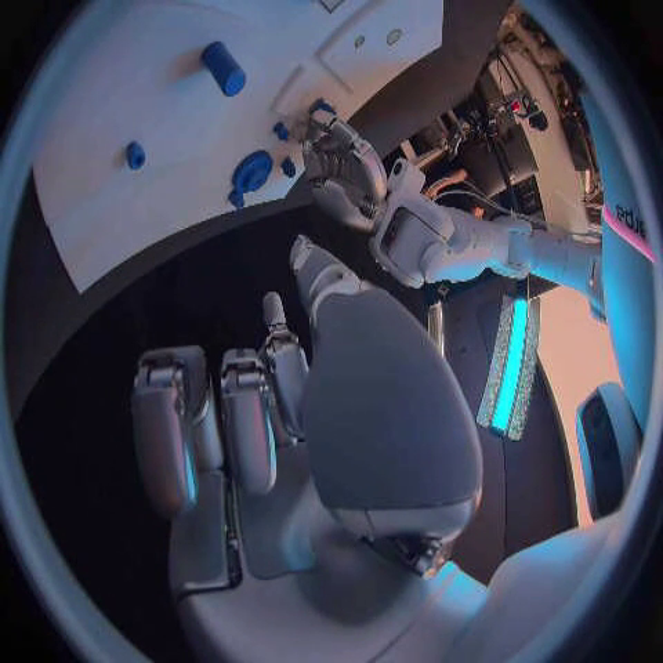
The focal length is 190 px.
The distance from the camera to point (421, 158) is 112.5 centimetres.
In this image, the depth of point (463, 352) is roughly 174.2 centimetres.
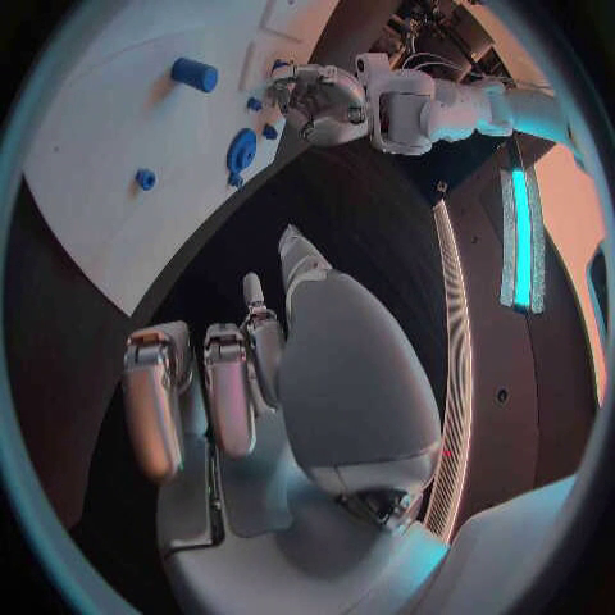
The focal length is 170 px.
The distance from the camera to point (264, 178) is 39.4 centimetres.
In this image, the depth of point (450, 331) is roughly 116.4 centimetres.
